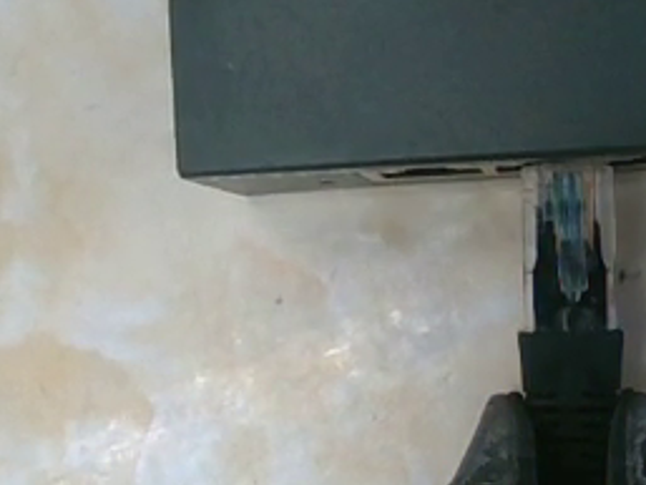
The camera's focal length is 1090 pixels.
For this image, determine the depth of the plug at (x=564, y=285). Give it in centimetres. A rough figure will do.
13 cm
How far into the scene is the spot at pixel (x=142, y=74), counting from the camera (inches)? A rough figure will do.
6 in
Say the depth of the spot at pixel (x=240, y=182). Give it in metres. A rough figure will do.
0.14 m
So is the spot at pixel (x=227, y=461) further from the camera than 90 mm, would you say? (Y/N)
Y
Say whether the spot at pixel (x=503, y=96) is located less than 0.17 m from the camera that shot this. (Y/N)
Y
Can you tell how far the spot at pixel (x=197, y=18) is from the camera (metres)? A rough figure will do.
0.14 m
